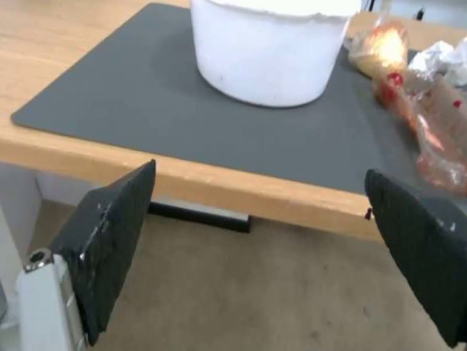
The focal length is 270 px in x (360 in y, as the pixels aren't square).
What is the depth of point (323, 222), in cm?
26.3
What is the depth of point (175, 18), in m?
0.535
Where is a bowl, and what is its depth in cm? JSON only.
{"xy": [272, 41], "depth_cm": 29.7}
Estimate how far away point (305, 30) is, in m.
0.292
